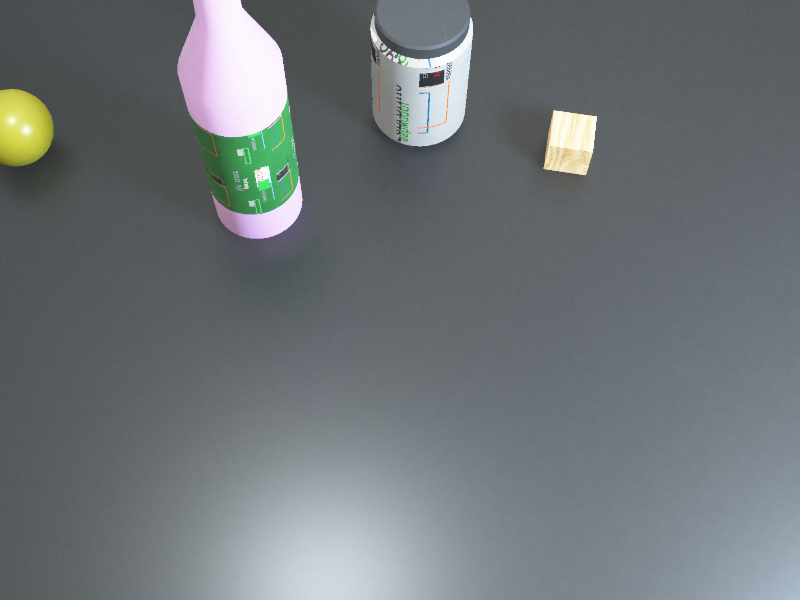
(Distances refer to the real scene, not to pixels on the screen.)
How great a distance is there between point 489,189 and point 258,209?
20.8cm

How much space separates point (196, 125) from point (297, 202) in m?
0.143

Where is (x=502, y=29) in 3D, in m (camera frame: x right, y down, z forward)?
(0.099, -0.261, 1.015)

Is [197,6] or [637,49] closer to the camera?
[197,6]

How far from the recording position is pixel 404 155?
37.35 inches

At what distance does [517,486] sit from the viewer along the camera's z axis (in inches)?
31.95

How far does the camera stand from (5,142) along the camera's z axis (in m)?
0.890

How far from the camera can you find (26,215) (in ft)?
3.011

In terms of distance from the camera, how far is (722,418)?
838 mm

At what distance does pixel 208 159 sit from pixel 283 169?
0.197 ft

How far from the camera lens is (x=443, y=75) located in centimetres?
86.3

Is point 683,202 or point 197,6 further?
point 683,202

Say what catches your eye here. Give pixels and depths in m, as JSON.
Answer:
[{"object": "jar", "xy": [420, 68], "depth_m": 0.849}]

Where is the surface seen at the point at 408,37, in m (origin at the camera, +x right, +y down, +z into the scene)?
(0.007, -0.209, 0.837)

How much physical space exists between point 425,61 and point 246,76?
17.6 cm

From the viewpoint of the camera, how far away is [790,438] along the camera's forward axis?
831 millimetres

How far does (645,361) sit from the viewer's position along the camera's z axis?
0.860m

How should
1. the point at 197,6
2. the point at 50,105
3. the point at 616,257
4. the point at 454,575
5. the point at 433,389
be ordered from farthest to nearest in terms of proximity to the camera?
the point at 50,105 > the point at 616,257 > the point at 433,389 > the point at 454,575 > the point at 197,6
